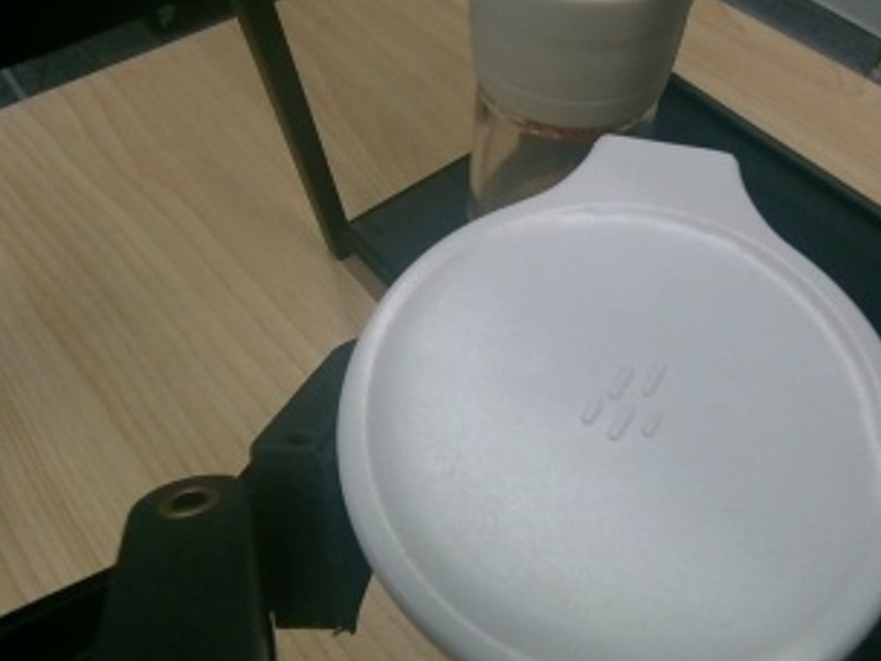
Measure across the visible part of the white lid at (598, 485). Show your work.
Physical span ≈ 6.4 cm
Edge pixels: (425, 630), (834, 288)
Apparent span = √((834 − 425)² + (630 − 288)²) = 533 px
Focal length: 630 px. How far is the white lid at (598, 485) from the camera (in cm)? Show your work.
Distance from the camera = focal length × physical span ÷ apparent span = 630 × 6.4 ÷ 533 = 7.6 cm
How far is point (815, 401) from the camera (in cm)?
7.5
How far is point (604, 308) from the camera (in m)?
0.082
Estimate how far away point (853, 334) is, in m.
0.078
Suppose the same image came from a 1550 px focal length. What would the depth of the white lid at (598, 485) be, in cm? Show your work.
Distance from the camera = focal length × physical span ÷ apparent span = 1550 × 6.4 ÷ 533 = 18.6 cm
